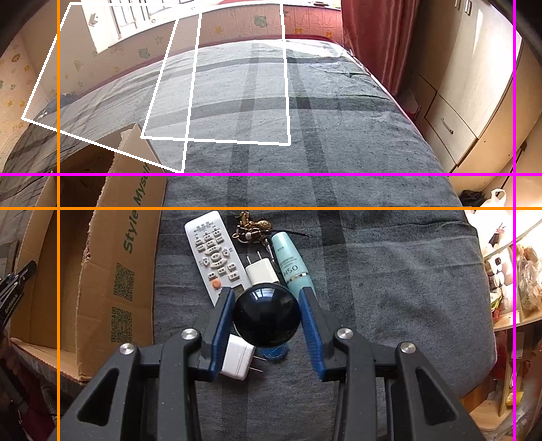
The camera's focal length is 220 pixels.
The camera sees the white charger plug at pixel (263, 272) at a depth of 22 centimetres.
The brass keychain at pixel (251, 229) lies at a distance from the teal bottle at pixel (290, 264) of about 7 centimetres.
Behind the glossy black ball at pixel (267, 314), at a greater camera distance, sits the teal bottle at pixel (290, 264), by 12 centimetres.
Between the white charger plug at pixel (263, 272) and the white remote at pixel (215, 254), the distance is 6 centimetres.
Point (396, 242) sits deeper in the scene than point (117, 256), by 7 centimetres.
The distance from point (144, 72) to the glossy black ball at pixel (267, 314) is 96 centimetres.
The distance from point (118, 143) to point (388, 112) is 50 centimetres.
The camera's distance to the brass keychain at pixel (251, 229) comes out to 26 centimetres.
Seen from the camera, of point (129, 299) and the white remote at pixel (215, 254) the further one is the white remote at pixel (215, 254).
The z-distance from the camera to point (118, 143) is 24 centimetres.
